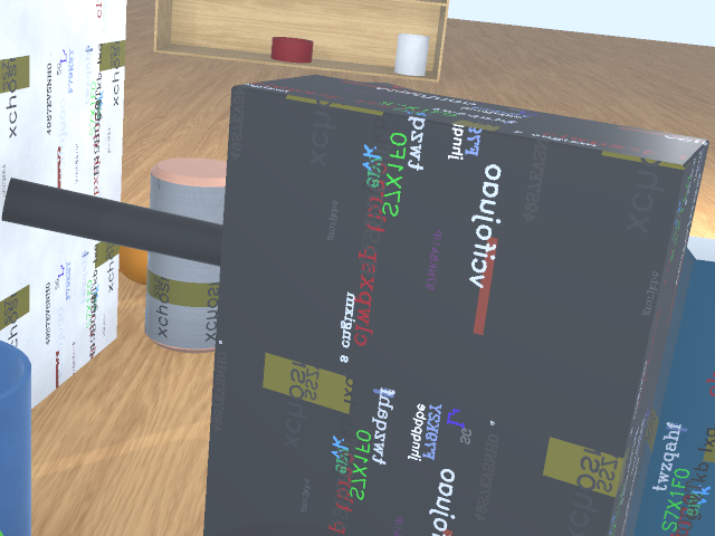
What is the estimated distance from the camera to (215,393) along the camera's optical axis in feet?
1.231

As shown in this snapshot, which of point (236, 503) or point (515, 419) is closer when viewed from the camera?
point (515, 419)

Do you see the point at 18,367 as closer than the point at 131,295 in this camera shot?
Yes

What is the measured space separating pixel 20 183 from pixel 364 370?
0.230m

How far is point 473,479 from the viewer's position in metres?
0.335

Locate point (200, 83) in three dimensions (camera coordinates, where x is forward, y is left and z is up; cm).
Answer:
(185.7, 29.8, 35.1)

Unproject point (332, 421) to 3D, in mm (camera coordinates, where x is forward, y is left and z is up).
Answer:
(355, 9, -56)

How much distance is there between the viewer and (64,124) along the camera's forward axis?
547 mm

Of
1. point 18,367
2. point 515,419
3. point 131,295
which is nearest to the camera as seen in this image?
point 515,419

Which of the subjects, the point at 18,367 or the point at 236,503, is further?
the point at 18,367

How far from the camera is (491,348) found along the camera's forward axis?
32.1 cm

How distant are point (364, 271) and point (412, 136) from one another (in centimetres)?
5.0

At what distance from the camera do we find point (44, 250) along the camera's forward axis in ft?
1.794

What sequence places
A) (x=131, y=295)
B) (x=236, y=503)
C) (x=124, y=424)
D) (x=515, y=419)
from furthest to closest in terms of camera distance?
1. (x=131, y=295)
2. (x=124, y=424)
3. (x=236, y=503)
4. (x=515, y=419)

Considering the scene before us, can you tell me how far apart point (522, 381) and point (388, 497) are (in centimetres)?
7.1

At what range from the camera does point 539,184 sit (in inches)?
11.83

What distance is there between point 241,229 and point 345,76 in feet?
6.167

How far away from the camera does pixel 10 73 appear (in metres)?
0.483

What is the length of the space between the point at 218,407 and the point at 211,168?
305 mm

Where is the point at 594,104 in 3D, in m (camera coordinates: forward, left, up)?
(2.172, -0.527, 0.363)

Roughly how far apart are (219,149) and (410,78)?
3.411 ft

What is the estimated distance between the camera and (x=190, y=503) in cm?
48.8

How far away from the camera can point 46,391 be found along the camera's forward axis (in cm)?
57.7
